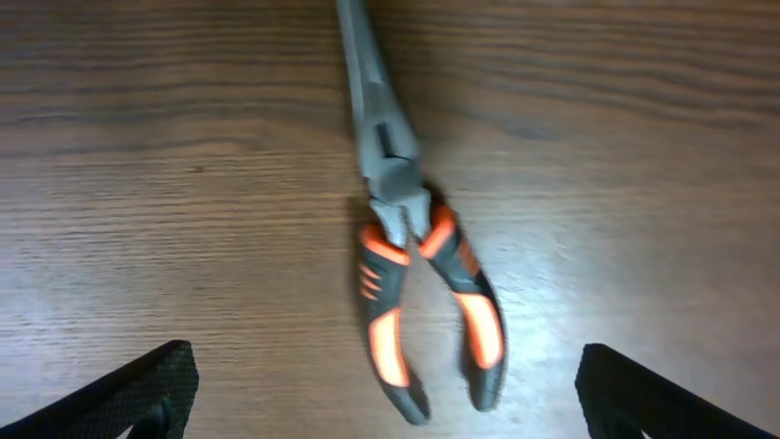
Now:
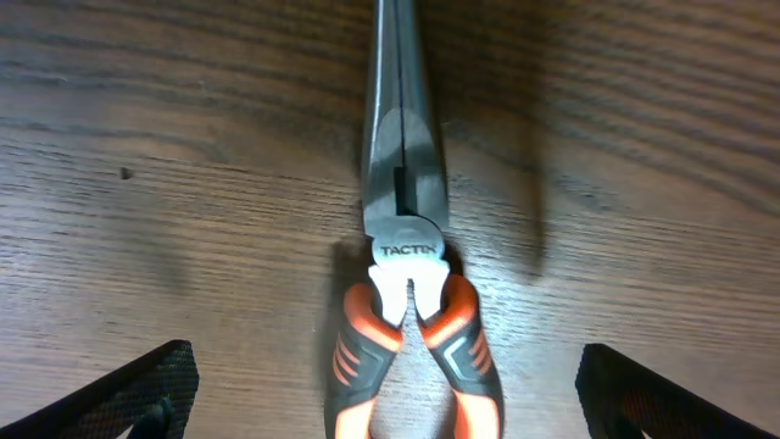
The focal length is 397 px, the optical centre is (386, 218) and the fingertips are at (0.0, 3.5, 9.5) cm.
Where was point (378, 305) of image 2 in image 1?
[384, 231]
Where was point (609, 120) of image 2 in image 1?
[522, 70]
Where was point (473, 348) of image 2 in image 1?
[460, 253]
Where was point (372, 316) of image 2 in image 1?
[381, 240]
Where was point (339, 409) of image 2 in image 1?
[371, 319]
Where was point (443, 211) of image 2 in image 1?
[416, 152]
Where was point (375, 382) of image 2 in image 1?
[395, 294]
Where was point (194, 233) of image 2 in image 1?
[250, 206]
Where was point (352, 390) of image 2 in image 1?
[380, 303]
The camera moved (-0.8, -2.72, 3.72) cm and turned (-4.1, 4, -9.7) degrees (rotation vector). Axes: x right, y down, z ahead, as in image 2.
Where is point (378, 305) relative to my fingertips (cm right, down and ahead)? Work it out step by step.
Match in image 1: (384, 231)
Lens distortion: small
Corrected for the turn = (384, 231) rotated by (4.1, -4, 9.7) degrees = (357, 200)
Disparity in y = 200 − 305 = -105 px
Pixels from centre = 200 − 218 = -18 px
Depth = (focal length × move down − pixels from centre × move ahead) / disparity = (397 × (-2.72) − (-18) × 3.72) / (-105) = (-1079.84 − (-66.96)) / (-105) = -1012.88 / (-105) = 9.6 cm
Right of the camera = (x − centre x) × depth / focal length = (378 − 386) × 9.6 / 397 = -0.2 cm
Down from the camera = (y − centre y) × depth / focal length = (305 − 218) × 9.6 / 397 = 2.1 cm
From the fingertips = (right, down, depth) − fingertips = (-0.2, 2.1, 9.6) − (0.0, 3.5, 9.5) = (-0.2, -1.4, 0.1) cm
Would the fingertips close on that exact spot? maybe
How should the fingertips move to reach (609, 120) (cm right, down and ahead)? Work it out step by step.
Match in image 1: (522, 70)
Lens distortion: small
Corrected for the turn = (522, 70) rotated by (4.1, -4, 9.7) degrees = (520, 64)
Disparity in x = 520 − 609 = -89 px
Pixels from centre = 520 − 386 = 134 px
Depth = (focal length × move right − pixels from centre × move ahead) / disparity = (397 × (-0.8) − 134 × 3.72) / (-89) = (-317.6 − 498.48) / (-89) = -816.08 / (-89) = 9.2 cm
Right of the camera = (x − centre x) × depth / focal length = (609 − 386) × 9.2 / 397 = 5.2 cm
Down from the camera = (y − centre y) × depth / focal length = (120 − 218) × 9.2 / 397 = -2.3 cm
From the fingertips = (right, down, depth) − fingertips = (5.2, -2.3, 9.2) − (0.0, 3.5, 9.5) = (5.2, -5.8, -0.3) cm
Would the fingertips close on that exact spot? no
